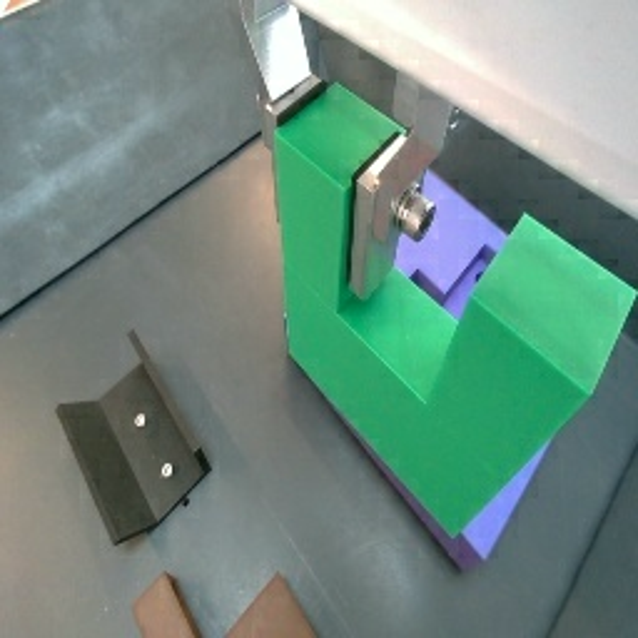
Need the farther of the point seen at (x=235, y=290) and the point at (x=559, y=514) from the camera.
The point seen at (x=235, y=290).
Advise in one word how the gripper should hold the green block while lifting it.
Firmly
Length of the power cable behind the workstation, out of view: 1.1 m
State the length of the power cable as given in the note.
1.1 m
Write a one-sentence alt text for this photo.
A metal gripper holds a green angular block above a purple piece on a grey surface, with a black bracket nearby.
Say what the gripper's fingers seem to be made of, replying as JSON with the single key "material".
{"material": "metal"}
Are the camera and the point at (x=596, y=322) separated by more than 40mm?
Yes.
